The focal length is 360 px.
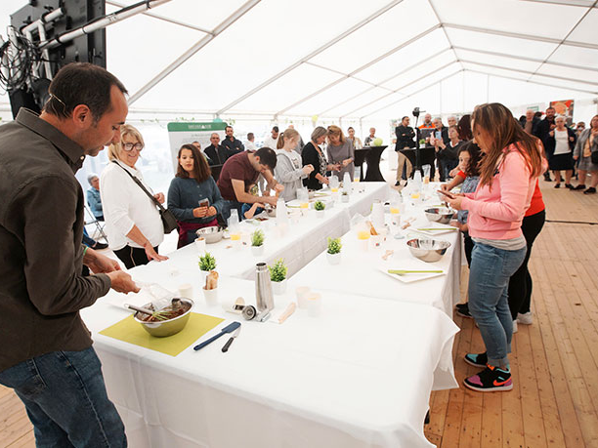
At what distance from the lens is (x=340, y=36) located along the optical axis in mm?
6594

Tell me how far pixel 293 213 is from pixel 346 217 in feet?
2.34

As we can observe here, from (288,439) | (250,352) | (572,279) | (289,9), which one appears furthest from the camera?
(289,9)

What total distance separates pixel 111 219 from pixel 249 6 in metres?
3.94

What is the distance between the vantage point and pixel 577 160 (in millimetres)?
7914

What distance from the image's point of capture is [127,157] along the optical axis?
2327mm

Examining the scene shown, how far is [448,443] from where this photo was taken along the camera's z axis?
1.79 metres

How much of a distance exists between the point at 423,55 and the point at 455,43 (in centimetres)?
81

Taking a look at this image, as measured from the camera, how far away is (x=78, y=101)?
946mm

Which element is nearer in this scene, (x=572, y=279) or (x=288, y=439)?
(x=288, y=439)

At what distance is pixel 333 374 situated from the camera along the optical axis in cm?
111

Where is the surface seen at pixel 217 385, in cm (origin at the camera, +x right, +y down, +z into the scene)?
(-25, 50, 110)

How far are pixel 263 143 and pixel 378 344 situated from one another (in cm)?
959

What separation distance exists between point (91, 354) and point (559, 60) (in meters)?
11.0

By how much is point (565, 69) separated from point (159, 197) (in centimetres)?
1120

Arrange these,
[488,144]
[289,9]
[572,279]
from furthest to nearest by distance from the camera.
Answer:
[289,9] → [572,279] → [488,144]

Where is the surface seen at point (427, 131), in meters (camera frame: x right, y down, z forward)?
(4.02, -2.92, 11.50)

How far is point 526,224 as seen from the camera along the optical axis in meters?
2.24

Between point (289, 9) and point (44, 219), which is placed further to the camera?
point (289, 9)

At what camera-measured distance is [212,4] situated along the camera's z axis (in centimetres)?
453

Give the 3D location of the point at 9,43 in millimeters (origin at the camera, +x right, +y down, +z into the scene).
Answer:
(-2292, -1427, 2741)

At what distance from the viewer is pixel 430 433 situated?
6.05ft

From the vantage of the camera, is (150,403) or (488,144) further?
(488,144)
